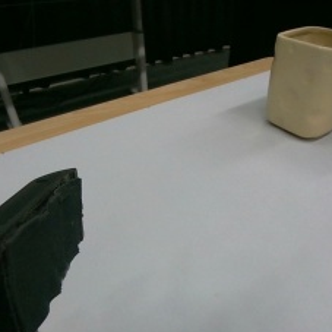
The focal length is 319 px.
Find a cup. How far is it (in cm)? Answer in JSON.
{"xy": [315, 81], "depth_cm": 34.3}
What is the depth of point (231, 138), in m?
0.394
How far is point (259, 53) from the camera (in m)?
1.431
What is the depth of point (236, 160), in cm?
35.7
